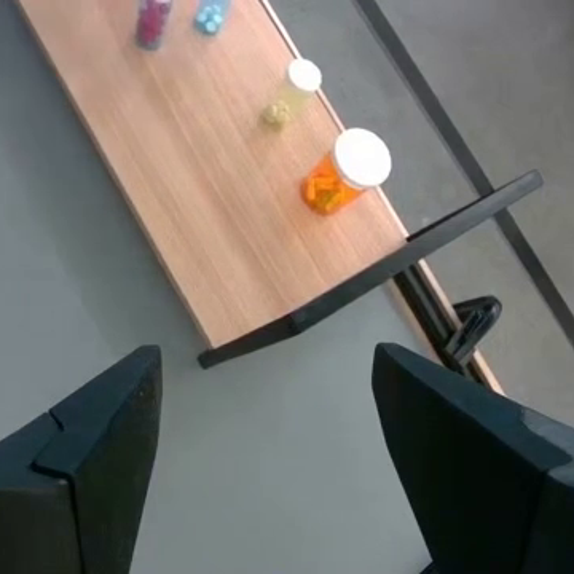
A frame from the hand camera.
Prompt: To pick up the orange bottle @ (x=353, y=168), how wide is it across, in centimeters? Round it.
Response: Something like 4 cm.

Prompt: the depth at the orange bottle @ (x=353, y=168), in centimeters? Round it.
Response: 37 cm from the camera.

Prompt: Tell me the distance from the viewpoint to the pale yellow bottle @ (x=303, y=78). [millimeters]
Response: About 376 mm from the camera.

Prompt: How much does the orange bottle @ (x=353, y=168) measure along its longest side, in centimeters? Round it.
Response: It measures roughly 7 cm.

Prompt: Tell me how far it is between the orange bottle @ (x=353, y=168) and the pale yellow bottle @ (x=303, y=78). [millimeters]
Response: Somewhere around 76 mm.

